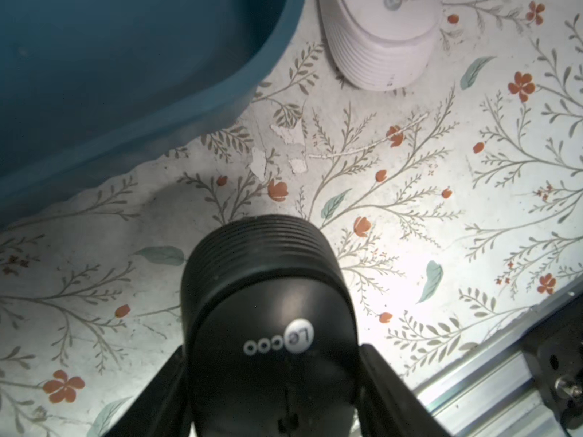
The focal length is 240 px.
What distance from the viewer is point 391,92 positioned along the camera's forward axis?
15.8 centimetres

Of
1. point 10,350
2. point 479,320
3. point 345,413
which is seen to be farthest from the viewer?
point 479,320

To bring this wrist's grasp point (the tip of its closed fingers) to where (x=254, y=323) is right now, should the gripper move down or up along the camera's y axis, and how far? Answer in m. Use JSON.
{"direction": "up", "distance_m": 0.024}

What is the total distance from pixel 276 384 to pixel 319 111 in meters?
0.13

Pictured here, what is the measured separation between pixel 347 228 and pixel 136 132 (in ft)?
0.39

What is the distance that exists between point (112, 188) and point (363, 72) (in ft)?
0.49

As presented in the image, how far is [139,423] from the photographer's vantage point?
5.7 centimetres

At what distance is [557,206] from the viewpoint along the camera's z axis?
18.8cm

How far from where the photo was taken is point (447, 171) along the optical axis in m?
0.17

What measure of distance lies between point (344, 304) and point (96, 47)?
0.16m

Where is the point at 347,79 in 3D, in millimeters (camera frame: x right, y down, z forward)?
(33, -78, 150)

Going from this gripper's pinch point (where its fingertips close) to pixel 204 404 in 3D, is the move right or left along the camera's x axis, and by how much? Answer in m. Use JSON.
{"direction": "left", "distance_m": 0.018}

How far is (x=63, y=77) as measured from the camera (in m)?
0.11

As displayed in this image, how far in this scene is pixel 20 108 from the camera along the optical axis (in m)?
0.11

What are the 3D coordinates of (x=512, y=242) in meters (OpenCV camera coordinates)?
(0.151, 0.016, 0.181)

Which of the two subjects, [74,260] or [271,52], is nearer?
[271,52]

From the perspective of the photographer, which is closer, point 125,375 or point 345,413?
point 345,413

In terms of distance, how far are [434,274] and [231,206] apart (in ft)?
0.45

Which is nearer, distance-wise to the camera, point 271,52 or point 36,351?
point 271,52

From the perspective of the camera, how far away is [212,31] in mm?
131

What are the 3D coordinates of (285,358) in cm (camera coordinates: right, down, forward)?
(-0.2, 3.7, 6.9)

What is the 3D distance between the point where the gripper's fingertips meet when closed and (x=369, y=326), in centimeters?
8.7

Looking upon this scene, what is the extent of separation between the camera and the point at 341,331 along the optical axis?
0.08 metres

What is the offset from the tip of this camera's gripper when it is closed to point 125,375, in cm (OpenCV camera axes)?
(-8.4, 3.1, 3.4)

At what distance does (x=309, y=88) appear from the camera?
0.14 metres

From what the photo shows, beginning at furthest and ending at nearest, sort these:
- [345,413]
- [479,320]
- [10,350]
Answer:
[479,320]
[10,350]
[345,413]

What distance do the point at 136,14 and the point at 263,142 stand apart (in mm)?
89
